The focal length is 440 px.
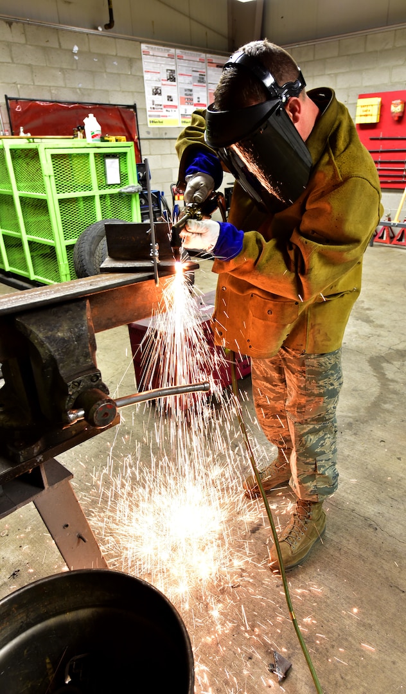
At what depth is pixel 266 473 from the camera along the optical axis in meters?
2.32

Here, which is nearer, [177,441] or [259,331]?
[259,331]

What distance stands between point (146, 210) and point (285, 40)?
4.51m

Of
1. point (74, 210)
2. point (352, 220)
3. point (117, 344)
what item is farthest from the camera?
point (74, 210)

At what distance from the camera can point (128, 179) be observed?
5227mm

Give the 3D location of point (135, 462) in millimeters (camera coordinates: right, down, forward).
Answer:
(-396, 677, 2562)

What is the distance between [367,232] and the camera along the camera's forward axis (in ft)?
4.40

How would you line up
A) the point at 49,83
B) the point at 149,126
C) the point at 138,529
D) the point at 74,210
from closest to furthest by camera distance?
the point at 138,529
the point at 74,210
the point at 49,83
the point at 149,126

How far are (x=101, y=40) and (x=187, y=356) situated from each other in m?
6.00

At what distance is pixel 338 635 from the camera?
1621 millimetres

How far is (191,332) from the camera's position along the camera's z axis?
113 inches

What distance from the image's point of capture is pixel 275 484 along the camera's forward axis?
2.29 m

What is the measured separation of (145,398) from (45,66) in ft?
21.4

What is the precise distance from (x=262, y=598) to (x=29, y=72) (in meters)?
6.71

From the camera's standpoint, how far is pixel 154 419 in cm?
298

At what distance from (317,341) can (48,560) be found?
59.2 inches

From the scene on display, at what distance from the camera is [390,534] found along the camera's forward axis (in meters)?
2.04

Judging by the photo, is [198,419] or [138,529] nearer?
[138,529]

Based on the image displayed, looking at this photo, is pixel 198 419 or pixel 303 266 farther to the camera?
pixel 198 419

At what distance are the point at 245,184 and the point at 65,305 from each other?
832 millimetres

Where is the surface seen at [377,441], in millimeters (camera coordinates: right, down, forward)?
(1069, 577, 2691)

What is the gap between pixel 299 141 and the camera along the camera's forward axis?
131 centimetres

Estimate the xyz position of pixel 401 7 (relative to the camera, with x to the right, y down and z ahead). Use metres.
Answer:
(3.10, -5.32, 6.88)
